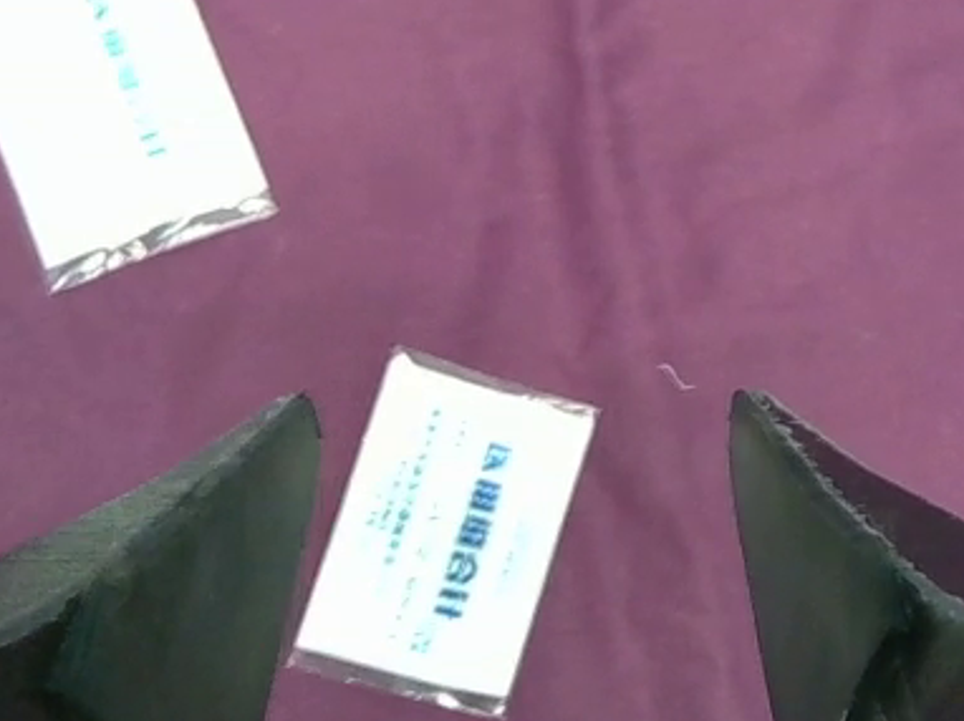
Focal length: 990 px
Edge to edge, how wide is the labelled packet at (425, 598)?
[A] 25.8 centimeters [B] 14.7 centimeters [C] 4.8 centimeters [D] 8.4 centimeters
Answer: [C] 4.8 centimeters
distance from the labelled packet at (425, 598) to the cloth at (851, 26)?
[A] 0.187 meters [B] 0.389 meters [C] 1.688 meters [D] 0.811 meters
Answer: [A] 0.187 meters
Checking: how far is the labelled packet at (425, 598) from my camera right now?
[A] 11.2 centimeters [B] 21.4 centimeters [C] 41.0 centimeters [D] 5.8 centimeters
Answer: [B] 21.4 centimeters
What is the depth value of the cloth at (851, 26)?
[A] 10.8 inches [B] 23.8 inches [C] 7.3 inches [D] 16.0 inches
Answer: [A] 10.8 inches
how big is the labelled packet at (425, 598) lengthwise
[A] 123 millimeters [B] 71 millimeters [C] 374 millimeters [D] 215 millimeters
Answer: [B] 71 millimeters
